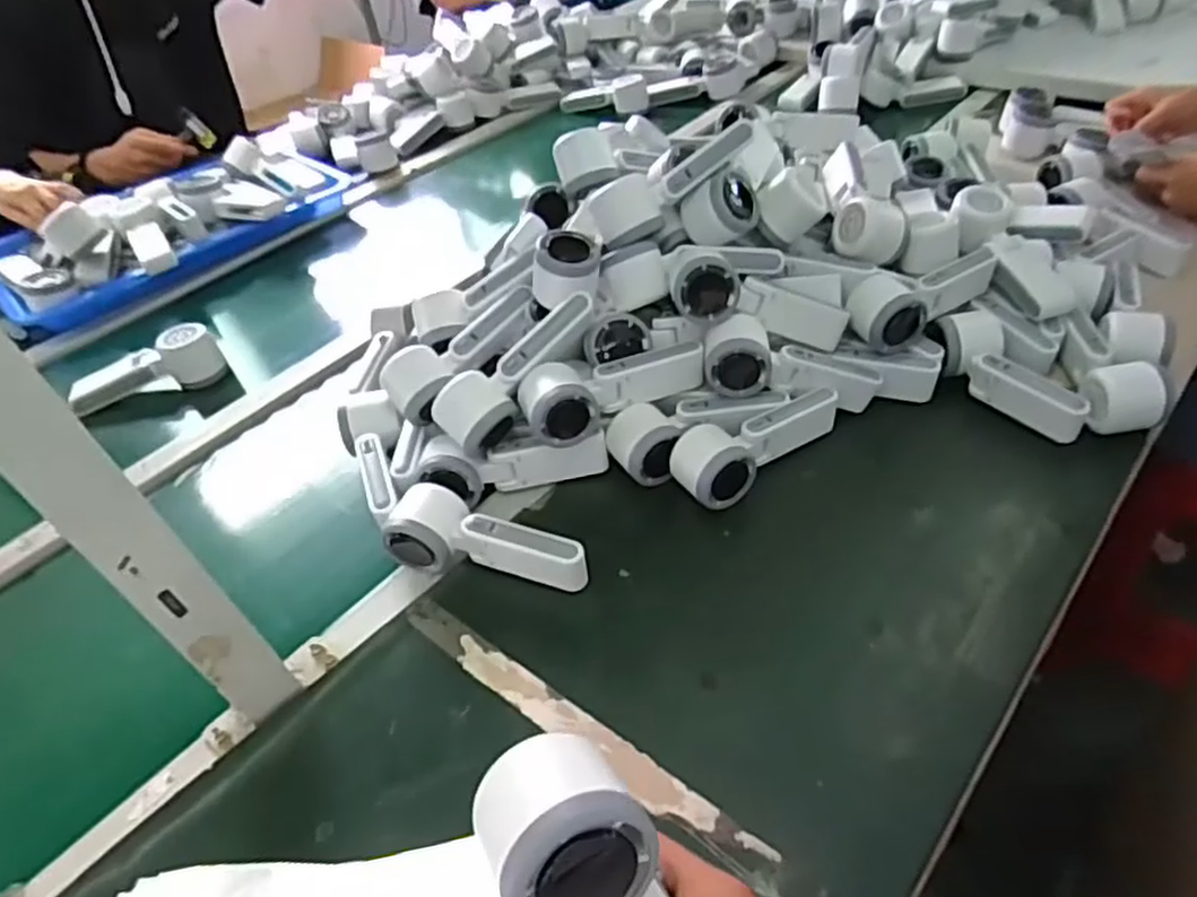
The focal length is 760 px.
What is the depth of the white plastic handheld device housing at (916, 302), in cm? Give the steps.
Opposite edges: (846, 306), (994, 272)
Physical span ≈ 14.4 cm
Span in pixels = √((994 − 846)² + (306 − 272)²) = 152 px
Distance = focal length × physical span ÷ span in pixels = 760 × 14.4 ÷ 152 = 72.0 cm
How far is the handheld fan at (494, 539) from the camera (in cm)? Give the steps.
Opposite edges: (389, 512), (582, 590)
Physical span ≈ 16.8 cm
Span in pixels = √((582 − 389)² + (590 − 512)²) = 208 px
Distance = focal length × physical span ÷ span in pixels = 760 × 16.8 ÷ 208 = 61.4 cm
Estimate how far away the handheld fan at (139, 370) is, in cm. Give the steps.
Opposite edges: (68, 395), (225, 356)
Physical span ≈ 18.1 cm
Span in pixels = √((225 − 68)² + (395 − 356)²) = 162 px
Distance = focal length × physical span ÷ span in pixels = 760 × 18.1 ÷ 162 = 84.9 cm
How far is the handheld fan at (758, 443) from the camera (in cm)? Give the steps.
Opposite edges: (692, 497), (833, 390)
Physical span ≈ 15.5 cm
Span in pixels = √((833 − 692)² + (497 − 390)²) = 177 px
Distance = focal length × physical span ÷ span in pixels = 760 × 15.5 ÷ 177 = 66.6 cm
